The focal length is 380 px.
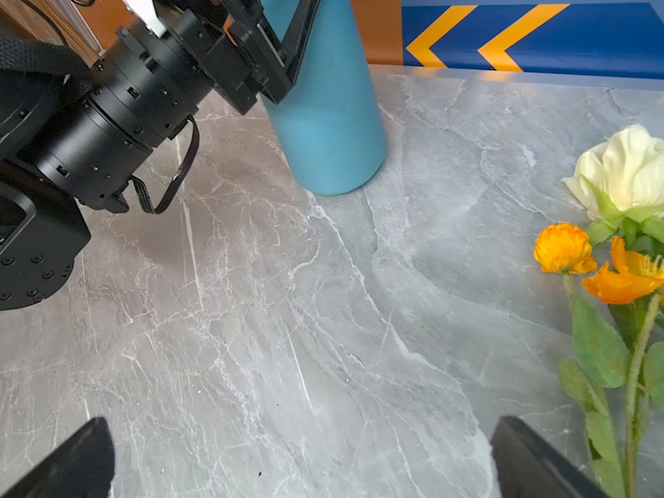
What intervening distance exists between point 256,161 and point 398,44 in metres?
0.230

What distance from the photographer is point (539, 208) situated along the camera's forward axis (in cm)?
32.7

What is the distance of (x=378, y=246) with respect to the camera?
1.104ft

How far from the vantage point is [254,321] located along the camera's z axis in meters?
0.322

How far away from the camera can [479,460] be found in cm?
25.0

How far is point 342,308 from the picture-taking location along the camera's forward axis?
12.37 inches

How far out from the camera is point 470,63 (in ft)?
1.492

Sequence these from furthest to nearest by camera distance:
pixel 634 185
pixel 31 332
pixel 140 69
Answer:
pixel 31 332
pixel 634 185
pixel 140 69

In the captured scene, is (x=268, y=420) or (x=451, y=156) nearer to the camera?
(x=268, y=420)

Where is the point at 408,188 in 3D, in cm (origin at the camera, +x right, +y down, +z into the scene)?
(7.0, -5.5, 36.2)

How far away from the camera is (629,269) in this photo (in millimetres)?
231

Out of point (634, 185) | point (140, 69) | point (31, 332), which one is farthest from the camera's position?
point (31, 332)

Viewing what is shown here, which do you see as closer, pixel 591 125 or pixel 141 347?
pixel 141 347

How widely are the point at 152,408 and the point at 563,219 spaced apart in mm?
351

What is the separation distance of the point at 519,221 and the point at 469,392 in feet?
0.451

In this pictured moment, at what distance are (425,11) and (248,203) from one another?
284mm

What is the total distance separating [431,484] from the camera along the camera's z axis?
248 millimetres

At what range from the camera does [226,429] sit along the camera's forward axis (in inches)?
11.14

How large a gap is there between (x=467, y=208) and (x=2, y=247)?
0.326 m

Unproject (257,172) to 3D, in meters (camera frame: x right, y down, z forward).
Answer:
(-0.082, -0.080, 0.410)

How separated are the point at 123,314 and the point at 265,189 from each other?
0.580ft

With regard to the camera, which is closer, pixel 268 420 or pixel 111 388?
pixel 268 420

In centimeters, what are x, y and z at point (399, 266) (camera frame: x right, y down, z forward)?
(5.4, 1.2, 32.3)
